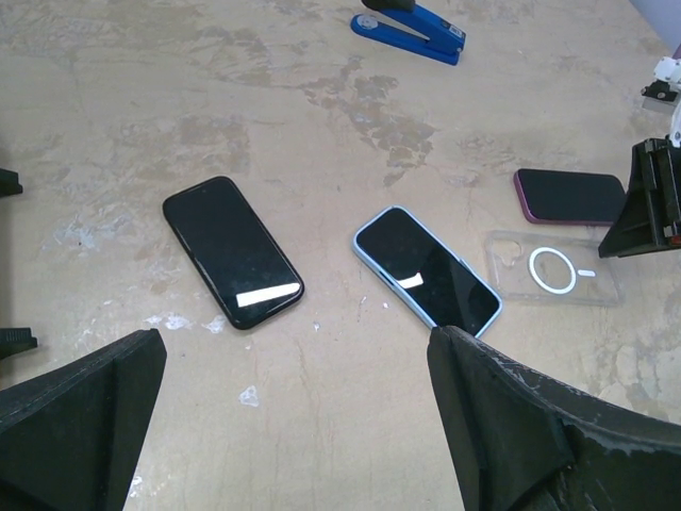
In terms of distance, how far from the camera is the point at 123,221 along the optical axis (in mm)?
420

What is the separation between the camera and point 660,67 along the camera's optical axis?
43.6 cm

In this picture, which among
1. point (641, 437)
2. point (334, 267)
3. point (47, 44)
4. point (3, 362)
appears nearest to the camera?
point (641, 437)

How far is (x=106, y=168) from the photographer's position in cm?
44.2

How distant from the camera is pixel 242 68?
541 millimetres

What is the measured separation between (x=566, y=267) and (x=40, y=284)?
0.517 m

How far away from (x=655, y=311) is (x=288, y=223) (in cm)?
40.5

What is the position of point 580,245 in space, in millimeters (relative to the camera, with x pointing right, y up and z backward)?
(269, 11, -522)

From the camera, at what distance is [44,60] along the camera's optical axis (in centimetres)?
48.7

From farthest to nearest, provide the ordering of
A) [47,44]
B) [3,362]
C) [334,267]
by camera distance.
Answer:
[47,44]
[334,267]
[3,362]

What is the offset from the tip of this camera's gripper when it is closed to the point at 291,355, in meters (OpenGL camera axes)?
(-0.030, -0.060, -0.249)

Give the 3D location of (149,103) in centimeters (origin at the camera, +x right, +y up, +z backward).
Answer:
(-20.9, 16.5, -48.9)

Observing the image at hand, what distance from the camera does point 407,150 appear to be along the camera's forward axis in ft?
1.753

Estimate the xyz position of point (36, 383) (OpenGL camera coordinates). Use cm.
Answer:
(-6.4, -2.7, -9.2)

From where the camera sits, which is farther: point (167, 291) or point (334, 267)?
point (334, 267)

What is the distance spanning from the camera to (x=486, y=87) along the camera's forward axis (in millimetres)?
615

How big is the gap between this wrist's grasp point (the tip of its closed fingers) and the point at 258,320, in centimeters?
25.9

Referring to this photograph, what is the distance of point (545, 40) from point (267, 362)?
0.630 meters

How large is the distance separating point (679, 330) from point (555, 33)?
470 mm

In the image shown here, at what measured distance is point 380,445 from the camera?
0.378m

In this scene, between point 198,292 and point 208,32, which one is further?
point 208,32

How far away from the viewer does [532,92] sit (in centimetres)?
63.1

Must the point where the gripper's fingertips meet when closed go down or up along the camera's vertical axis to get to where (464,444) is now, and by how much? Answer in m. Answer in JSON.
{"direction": "down", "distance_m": 0.023}

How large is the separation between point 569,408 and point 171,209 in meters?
0.404

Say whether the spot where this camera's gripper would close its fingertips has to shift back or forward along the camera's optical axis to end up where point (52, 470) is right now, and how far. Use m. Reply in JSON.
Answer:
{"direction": "back", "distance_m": 0.063}

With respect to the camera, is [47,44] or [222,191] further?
[47,44]

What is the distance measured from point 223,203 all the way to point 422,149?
9.57 inches
